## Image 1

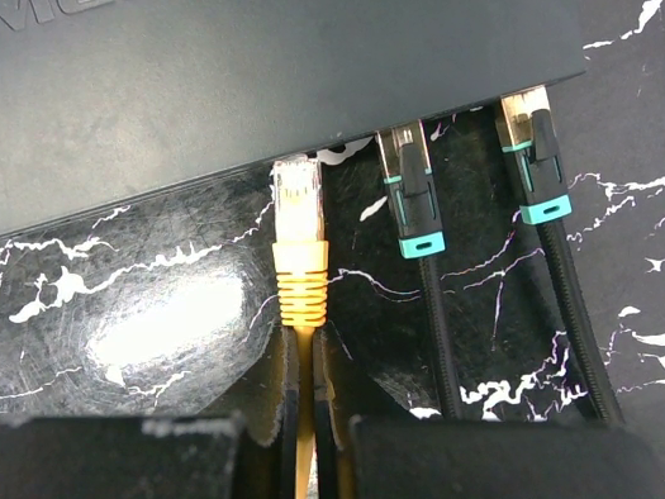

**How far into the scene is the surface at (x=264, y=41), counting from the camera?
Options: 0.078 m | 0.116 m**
0.116 m

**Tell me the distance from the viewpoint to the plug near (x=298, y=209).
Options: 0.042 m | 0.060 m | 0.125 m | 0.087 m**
0.125 m

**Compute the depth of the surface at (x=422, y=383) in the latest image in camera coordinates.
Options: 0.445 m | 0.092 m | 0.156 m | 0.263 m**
0.156 m

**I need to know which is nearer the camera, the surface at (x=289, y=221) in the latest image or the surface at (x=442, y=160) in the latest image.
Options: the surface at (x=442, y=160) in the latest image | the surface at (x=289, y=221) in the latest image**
the surface at (x=289, y=221) in the latest image

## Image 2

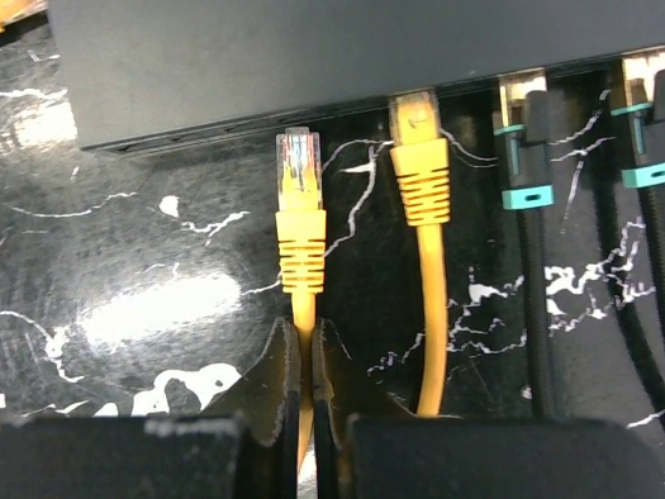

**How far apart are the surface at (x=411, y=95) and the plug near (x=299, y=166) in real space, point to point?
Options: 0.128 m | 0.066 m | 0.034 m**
0.034 m

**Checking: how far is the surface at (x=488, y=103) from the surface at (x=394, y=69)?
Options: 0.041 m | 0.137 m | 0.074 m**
0.041 m

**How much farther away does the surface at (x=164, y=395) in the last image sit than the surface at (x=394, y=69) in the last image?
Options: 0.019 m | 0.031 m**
0.031 m

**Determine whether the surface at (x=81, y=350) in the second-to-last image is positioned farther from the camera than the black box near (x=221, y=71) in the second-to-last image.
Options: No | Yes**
Yes

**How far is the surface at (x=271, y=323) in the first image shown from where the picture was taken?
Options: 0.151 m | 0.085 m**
0.151 m

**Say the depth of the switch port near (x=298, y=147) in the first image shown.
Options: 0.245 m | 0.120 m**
0.120 m

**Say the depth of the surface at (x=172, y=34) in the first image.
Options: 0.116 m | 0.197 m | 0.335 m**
0.116 m

